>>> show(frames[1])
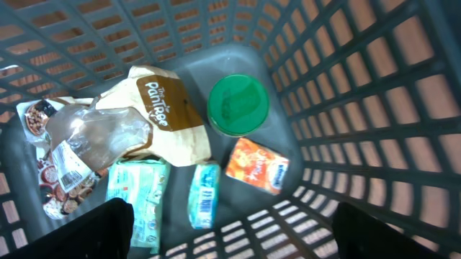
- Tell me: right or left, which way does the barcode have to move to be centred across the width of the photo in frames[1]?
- Right.
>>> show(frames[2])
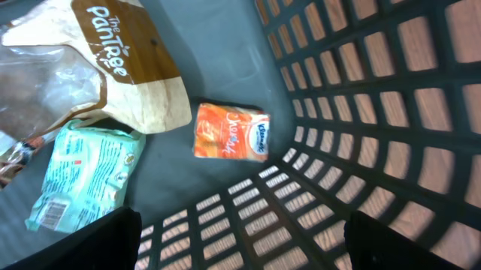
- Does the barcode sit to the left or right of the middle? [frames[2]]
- Left.
